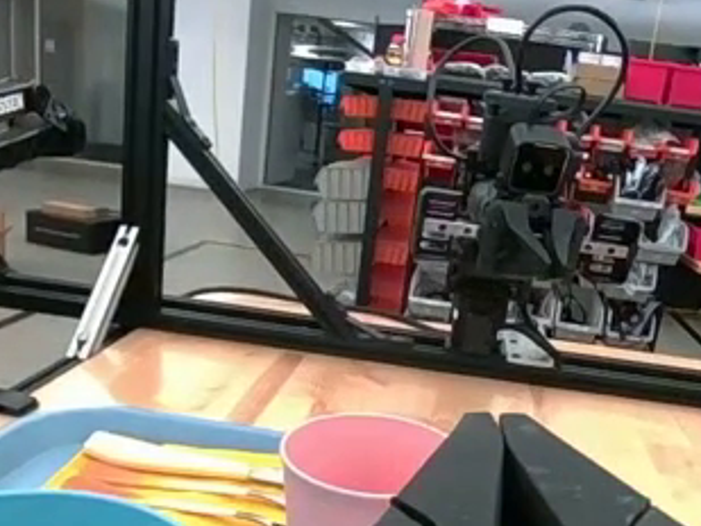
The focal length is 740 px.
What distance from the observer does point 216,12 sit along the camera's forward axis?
5.132m

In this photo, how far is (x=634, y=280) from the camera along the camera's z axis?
7.071 feet

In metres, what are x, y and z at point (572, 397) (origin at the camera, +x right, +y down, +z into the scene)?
(0.224, 0.136, 0.711)

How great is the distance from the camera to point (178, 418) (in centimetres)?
54.4

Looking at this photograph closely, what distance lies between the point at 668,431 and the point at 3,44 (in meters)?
5.334

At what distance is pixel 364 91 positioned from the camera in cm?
261.3

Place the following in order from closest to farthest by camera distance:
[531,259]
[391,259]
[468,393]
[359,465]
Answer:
[359,465]
[531,259]
[468,393]
[391,259]

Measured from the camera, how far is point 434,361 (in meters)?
0.749

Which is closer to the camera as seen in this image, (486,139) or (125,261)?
(486,139)

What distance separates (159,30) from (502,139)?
13.76 inches

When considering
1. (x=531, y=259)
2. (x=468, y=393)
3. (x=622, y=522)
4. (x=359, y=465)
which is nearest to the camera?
(x=622, y=522)

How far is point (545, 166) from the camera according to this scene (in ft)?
1.852

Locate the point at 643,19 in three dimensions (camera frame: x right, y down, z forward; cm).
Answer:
(188.1, -155.8, 463.1)

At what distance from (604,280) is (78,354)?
1.810m

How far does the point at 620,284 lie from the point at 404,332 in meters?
1.568

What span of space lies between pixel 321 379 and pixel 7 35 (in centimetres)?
513.6

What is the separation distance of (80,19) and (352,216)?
3.338 meters

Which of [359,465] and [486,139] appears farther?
[486,139]

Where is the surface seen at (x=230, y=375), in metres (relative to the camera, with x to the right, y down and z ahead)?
(-0.108, 0.104, 0.681)

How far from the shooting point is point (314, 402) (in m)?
0.642

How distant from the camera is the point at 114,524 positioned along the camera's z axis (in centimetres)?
30.5

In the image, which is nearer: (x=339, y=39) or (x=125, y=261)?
(x=125, y=261)

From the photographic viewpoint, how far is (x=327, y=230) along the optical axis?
261.2 cm
